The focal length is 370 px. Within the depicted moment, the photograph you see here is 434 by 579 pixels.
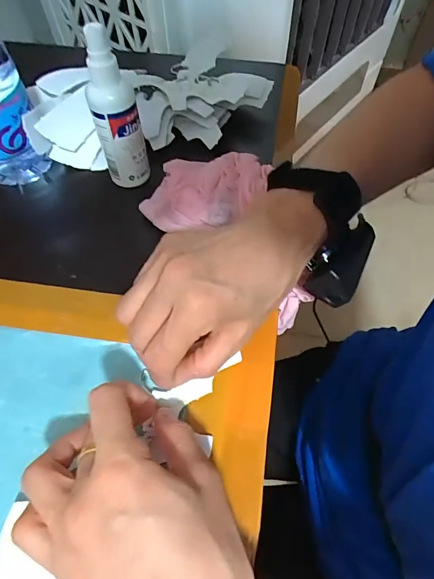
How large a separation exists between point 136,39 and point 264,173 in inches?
19.26

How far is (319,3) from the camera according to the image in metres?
0.761

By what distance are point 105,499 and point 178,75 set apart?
448mm

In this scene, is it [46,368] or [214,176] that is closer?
[46,368]

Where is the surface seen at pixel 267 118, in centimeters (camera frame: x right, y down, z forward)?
(6.0, -20.2, 43.9)

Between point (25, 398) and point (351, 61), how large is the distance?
0.905 metres

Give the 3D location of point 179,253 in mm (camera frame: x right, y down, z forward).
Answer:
(-23, -21, 222)

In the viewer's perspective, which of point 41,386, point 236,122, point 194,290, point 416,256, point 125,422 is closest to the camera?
point 125,422

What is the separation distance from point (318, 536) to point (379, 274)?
42.75 inches

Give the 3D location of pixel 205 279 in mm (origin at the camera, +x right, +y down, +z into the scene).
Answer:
(-7, -5, 206)

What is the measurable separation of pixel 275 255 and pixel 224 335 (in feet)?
0.194

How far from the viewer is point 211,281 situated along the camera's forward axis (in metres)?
0.206

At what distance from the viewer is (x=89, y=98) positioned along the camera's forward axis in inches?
11.51

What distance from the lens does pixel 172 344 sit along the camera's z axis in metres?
0.207

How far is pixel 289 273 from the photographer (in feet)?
0.758

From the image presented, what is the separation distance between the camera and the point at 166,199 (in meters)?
0.343

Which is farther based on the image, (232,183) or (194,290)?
(232,183)

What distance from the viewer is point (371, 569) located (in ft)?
1.032

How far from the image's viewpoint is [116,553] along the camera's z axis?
153 mm

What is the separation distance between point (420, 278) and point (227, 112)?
1.125 meters

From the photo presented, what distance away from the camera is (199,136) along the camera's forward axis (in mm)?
394

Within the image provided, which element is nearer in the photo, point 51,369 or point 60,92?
point 51,369

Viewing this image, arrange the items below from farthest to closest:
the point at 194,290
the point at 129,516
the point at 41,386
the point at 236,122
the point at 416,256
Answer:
1. the point at 416,256
2. the point at 236,122
3. the point at 41,386
4. the point at 194,290
5. the point at 129,516
